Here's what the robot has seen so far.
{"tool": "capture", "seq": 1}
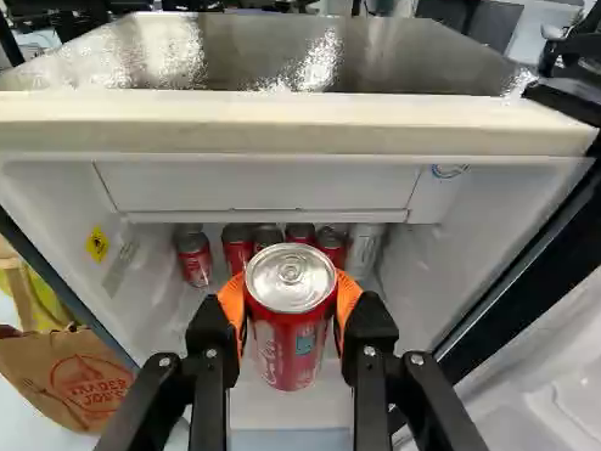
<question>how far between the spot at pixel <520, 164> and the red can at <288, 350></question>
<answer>202 mm.</answer>
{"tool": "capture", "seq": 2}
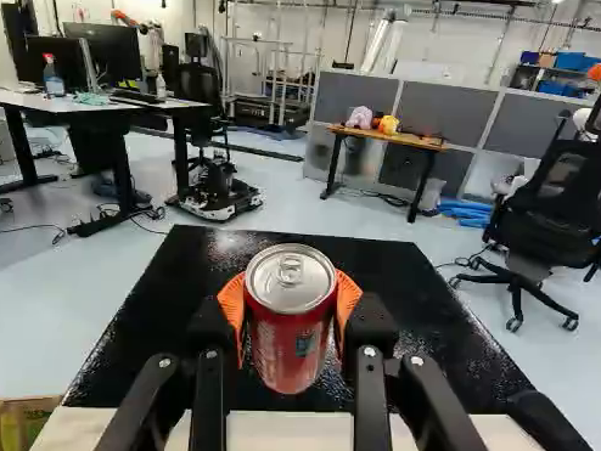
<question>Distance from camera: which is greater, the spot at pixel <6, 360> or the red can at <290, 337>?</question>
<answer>The spot at pixel <6, 360>.</answer>
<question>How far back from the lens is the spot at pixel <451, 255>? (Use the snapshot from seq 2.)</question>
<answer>2301 mm.</answer>
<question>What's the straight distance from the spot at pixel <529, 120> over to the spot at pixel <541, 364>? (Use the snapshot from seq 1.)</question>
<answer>185 mm.</answer>
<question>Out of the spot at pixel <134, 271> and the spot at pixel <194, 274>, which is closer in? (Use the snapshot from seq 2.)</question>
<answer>The spot at pixel <194, 274>.</answer>
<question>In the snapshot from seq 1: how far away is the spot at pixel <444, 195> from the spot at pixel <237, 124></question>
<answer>254 mm.</answer>
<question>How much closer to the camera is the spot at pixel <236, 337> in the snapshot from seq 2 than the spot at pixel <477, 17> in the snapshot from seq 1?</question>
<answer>2367 mm.</answer>
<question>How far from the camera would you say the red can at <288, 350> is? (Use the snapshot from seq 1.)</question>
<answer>186 mm.</answer>
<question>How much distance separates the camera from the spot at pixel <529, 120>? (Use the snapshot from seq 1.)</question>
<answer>195 mm.</answer>
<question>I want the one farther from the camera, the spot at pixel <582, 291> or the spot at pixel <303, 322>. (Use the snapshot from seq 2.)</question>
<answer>The spot at pixel <582, 291>.</answer>
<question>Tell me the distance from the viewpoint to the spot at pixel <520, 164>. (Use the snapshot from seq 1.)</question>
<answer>207 mm.</answer>
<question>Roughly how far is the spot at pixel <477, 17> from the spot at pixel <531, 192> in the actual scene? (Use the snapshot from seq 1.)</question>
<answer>3117 mm.</answer>
